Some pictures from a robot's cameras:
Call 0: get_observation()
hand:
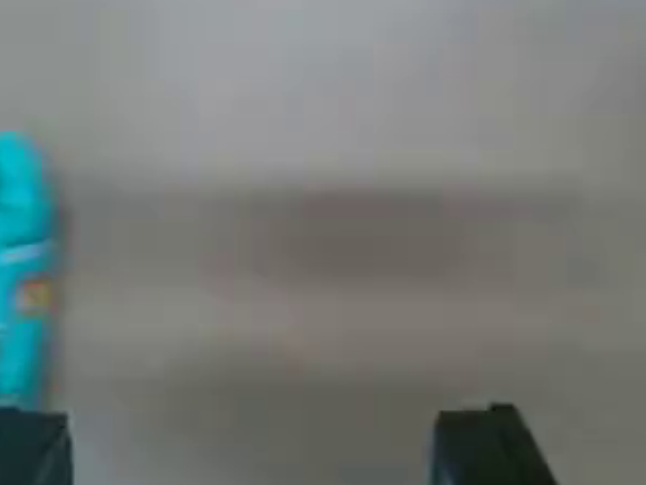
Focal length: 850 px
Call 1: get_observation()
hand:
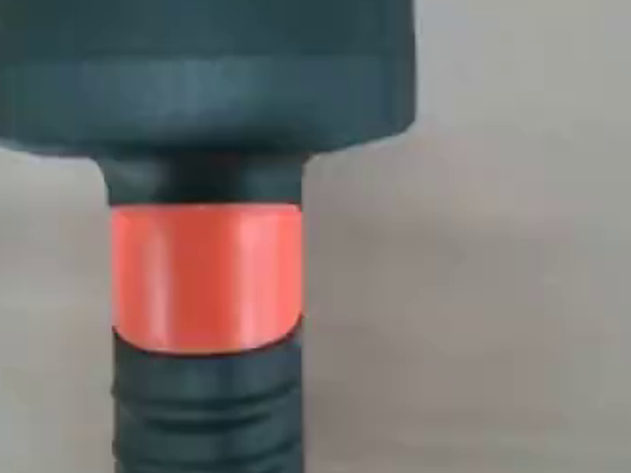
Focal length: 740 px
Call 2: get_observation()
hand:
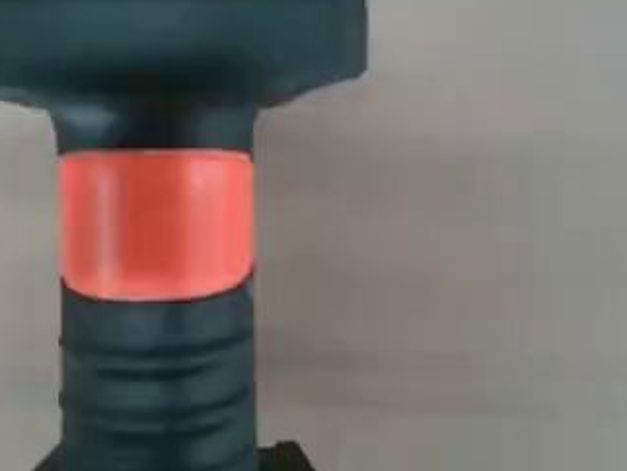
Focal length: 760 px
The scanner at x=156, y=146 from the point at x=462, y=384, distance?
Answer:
29.8 cm
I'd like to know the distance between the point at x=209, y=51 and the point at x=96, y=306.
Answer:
3.6 cm
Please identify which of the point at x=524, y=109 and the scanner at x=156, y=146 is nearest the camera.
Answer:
the scanner at x=156, y=146
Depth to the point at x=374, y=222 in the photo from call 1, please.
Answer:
32.9 cm
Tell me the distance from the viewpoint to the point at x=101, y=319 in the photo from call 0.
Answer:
27.0 cm
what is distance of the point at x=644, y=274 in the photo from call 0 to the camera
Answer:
26.9 cm
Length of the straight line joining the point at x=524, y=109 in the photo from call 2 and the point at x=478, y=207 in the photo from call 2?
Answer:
4.6 cm
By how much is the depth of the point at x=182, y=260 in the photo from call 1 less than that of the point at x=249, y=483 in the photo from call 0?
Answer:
18.9 cm
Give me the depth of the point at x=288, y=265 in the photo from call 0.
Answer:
26.7 cm
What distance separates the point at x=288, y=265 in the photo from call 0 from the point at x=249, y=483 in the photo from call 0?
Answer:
7.3 cm
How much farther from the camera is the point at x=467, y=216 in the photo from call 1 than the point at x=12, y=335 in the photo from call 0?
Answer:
8.2 cm
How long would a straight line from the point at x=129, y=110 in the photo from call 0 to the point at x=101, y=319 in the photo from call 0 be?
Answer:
6.7 cm
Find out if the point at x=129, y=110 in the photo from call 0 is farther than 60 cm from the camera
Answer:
no
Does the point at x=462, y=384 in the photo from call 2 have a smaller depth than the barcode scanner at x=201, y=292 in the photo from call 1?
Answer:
no
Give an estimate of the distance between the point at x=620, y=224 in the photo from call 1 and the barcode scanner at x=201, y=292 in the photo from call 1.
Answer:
29.5 cm
